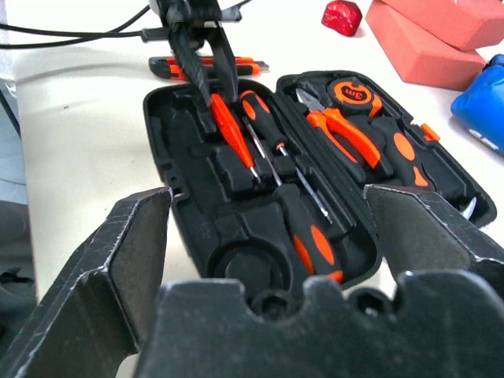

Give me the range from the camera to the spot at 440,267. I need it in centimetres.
6.5
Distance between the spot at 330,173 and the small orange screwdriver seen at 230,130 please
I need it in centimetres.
10.1
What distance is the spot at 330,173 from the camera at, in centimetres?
28.2
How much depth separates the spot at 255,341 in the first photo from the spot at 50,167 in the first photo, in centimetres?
21.7
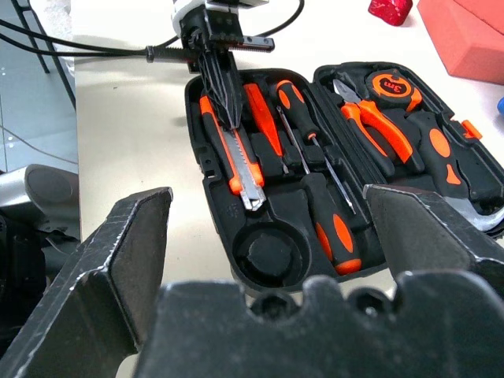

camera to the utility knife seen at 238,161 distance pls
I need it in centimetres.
27.3
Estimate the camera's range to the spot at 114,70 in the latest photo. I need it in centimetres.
36.1
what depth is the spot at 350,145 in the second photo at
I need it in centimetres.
29.8
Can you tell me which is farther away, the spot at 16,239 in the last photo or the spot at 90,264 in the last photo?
spot at 16,239 in the last photo
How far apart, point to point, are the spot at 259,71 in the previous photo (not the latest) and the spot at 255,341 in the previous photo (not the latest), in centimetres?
40.7
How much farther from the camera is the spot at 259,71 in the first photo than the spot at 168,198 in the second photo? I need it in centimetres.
30.9
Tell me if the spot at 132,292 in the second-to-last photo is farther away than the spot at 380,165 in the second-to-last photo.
no
